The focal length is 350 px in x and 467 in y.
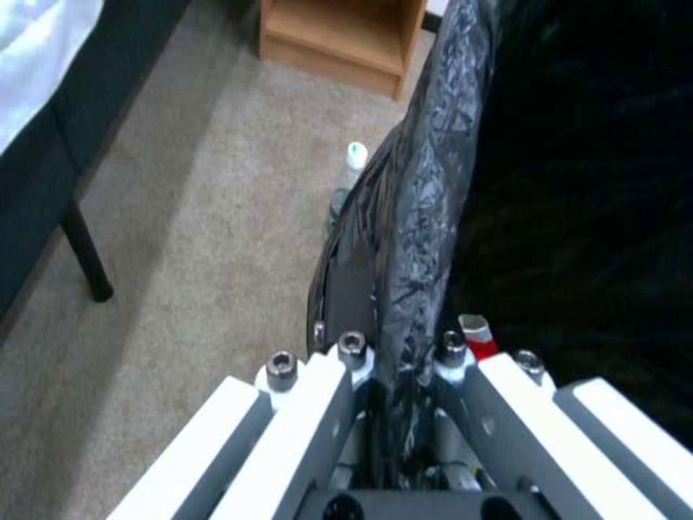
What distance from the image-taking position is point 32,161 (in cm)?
31.1

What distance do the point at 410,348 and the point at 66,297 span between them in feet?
2.010

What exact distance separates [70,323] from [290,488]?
0.593 metres

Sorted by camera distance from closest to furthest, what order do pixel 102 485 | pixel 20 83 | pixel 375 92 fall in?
pixel 20 83 < pixel 102 485 < pixel 375 92

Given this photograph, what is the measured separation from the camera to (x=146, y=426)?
477 millimetres

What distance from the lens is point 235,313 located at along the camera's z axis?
58.3 centimetres

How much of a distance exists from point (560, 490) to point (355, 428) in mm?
49

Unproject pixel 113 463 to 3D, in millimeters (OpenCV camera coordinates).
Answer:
(-296, 198, 449)

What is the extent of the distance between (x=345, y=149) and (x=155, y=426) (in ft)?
1.882

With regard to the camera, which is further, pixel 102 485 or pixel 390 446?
pixel 102 485

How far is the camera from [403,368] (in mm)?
87

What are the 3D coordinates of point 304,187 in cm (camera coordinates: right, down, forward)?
(-8.3, -11.3, 74.5)

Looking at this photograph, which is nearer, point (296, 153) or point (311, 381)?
point (311, 381)

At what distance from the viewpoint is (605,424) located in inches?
2.68

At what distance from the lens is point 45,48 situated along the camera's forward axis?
0.760 ft

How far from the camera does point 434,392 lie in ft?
0.299

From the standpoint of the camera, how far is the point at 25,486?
0.419 m
